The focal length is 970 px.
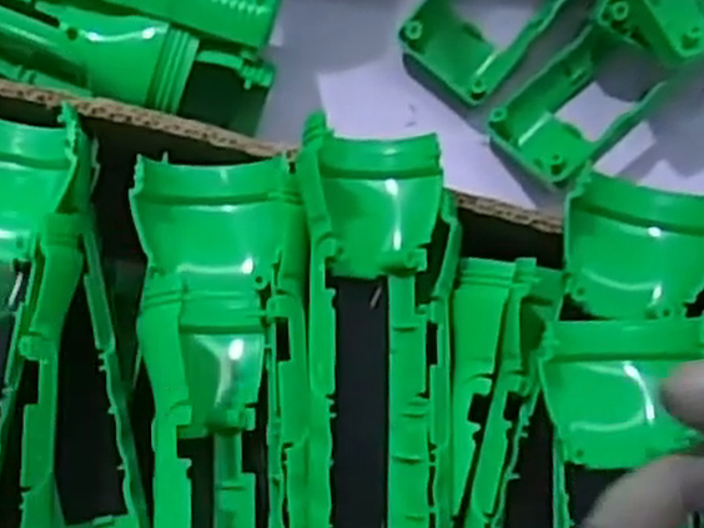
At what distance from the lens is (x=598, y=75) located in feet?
1.277

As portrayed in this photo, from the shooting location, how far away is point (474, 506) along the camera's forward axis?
321mm

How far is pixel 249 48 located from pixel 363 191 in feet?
0.210

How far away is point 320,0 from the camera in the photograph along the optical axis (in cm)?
38.7

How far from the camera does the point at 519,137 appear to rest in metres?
0.383

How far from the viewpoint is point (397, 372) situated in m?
0.318

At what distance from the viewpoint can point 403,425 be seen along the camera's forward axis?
31.5cm

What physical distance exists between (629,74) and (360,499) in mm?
192

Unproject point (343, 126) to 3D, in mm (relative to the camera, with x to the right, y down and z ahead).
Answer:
(-4, -52, 385)

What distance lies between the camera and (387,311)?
12.62 inches

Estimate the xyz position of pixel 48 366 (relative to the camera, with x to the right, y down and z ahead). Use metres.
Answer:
(-0.095, 0.032, 0.294)

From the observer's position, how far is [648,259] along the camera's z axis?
33.1 centimetres

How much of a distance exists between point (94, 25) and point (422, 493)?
0.191 metres

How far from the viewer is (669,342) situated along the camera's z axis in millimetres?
307

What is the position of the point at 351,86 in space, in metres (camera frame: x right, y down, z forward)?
(-0.001, -0.068, 0.385)

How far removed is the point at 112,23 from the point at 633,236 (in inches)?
7.42

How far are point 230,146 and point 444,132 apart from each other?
9.3cm

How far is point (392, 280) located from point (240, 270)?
0.165 feet

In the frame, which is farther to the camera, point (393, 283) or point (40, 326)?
point (393, 283)

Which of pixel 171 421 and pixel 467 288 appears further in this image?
pixel 467 288

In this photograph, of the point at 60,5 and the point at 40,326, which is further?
the point at 60,5
